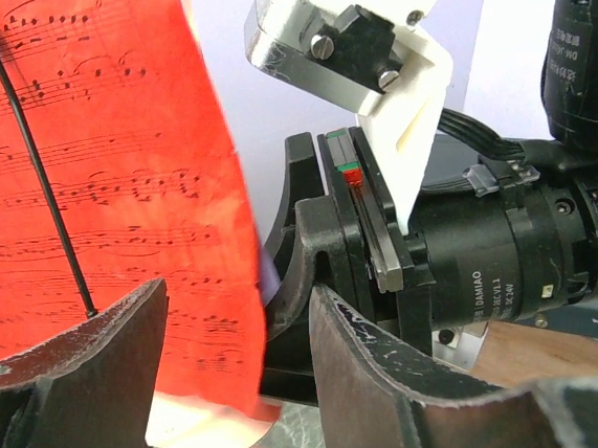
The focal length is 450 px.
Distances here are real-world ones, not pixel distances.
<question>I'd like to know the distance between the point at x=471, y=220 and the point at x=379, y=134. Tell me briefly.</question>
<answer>Around 4.7 cm.</answer>
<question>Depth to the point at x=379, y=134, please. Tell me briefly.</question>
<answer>Its depth is about 13.8 cm.</answer>
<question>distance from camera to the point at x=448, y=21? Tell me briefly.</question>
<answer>That's 78.4 cm.</answer>
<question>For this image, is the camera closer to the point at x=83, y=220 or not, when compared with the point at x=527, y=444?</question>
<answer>no</answer>
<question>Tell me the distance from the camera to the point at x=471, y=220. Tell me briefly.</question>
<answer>Approximately 15.8 cm.</answer>
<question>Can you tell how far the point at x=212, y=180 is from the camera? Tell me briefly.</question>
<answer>Roughly 14.9 cm.</answer>
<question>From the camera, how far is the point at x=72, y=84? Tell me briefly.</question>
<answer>The camera is 14.1 cm from the point at x=72, y=84.</answer>
